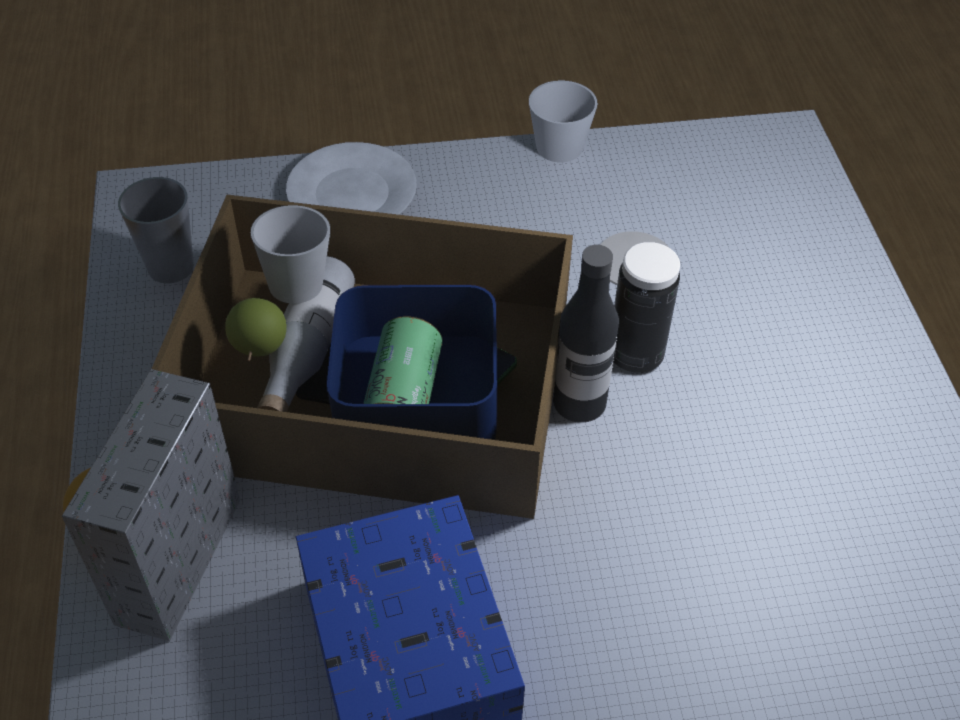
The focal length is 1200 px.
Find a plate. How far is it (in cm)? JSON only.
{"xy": [353, 178], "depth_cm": 156.8}
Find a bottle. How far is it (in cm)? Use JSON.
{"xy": [305, 338], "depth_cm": 128.9}
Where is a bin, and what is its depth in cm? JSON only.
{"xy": [455, 364], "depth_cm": 132.9}
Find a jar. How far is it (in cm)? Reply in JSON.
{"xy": [645, 305], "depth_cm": 127.5}
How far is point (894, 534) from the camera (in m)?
1.236
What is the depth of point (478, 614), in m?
1.074
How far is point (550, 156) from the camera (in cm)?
159.3
